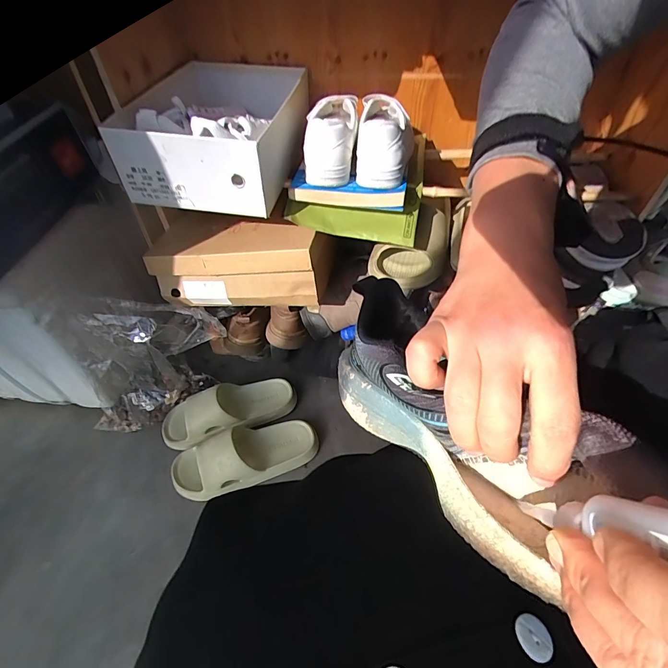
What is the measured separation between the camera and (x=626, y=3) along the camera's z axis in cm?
22.2

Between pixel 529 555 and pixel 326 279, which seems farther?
pixel 326 279

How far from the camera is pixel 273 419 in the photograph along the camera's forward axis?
0.707 metres

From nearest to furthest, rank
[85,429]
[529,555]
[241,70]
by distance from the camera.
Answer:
1. [529,555]
2. [241,70]
3. [85,429]

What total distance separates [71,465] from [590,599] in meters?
0.789

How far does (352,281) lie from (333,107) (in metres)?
0.267

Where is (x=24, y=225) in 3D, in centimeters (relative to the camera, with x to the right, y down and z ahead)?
(-41.7, -14.6, 49.6)

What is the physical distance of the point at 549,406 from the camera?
176mm

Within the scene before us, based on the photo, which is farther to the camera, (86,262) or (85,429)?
(85,429)

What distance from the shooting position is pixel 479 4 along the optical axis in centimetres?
51.5

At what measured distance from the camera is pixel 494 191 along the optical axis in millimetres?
238

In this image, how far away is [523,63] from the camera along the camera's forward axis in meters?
0.254

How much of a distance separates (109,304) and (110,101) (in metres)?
0.265

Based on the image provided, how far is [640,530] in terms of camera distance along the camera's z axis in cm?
11.1

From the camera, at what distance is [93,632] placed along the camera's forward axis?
499mm

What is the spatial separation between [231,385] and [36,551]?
1.253 ft

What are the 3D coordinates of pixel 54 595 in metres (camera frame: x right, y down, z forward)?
(-0.397, 0.372, 0.524)

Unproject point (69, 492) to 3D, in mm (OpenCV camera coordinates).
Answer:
(-450, 270, 626)

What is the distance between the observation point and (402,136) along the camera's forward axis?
1.568ft

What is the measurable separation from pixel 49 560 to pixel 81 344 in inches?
12.92

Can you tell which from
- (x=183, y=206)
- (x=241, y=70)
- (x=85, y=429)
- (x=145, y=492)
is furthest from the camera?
(x=85, y=429)

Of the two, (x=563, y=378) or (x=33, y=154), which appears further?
(x=33, y=154)

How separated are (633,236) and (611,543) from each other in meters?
0.515
